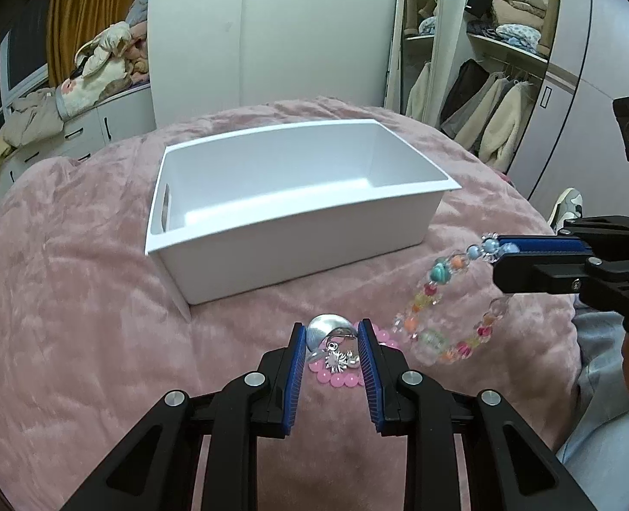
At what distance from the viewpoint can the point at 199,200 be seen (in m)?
0.326

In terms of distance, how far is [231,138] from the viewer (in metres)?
0.285

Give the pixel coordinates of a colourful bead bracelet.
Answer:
(437, 311)

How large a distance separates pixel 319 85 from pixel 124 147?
1.034m

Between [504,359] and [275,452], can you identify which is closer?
[275,452]

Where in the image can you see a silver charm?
(332, 345)

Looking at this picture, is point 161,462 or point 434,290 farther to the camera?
point 434,290

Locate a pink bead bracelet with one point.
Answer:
(343, 380)

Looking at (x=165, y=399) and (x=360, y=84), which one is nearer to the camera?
(x=165, y=399)

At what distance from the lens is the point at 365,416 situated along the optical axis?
0.181 meters

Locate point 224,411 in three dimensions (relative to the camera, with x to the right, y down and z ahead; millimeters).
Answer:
(-26, 44, 63)

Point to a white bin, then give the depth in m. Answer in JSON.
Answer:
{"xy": [282, 216], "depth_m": 0.185}

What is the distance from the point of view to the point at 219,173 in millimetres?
312

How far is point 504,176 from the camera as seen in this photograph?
123.5 cm

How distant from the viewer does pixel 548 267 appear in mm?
78

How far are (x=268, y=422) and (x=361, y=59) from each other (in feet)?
5.041

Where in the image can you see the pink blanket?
(89, 311)

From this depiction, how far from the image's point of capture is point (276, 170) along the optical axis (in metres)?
0.340

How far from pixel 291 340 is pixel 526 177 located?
1.706 m

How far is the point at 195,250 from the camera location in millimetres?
187

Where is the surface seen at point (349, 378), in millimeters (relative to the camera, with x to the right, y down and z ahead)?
(29, 104, 205)

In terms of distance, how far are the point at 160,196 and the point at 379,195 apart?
19.9cm
